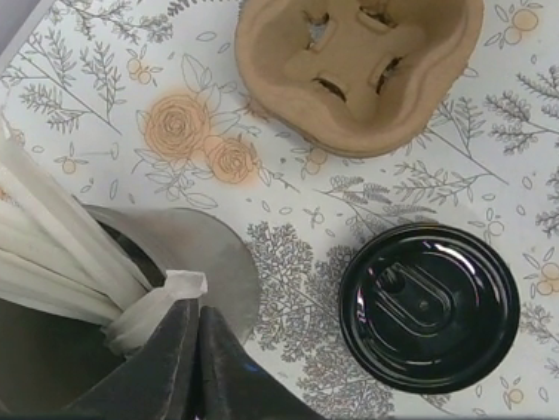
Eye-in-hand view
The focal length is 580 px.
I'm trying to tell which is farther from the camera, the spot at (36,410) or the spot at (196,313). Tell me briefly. It would be the spot at (36,410).
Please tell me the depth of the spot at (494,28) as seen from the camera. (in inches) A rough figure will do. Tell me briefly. Looks like 13 in.
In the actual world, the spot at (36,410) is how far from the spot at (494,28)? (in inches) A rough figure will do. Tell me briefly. Approximately 12 in.
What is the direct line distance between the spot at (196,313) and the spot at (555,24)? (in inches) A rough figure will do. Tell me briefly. That's roughly 11 in.
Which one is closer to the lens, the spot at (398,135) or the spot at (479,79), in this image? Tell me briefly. The closer one is the spot at (398,135).
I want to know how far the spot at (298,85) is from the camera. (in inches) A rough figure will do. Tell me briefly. The spot at (298,85) sits about 12 in away.
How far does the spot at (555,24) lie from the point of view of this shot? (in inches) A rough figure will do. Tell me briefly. The spot at (555,24) sits about 13 in away.
